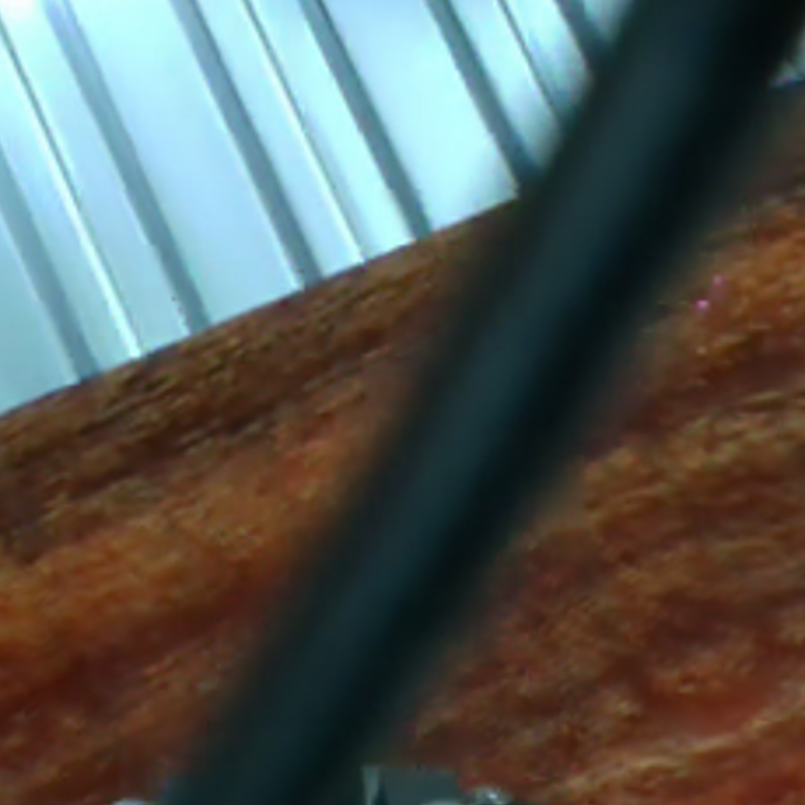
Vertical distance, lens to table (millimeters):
505
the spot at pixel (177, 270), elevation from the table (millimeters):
0
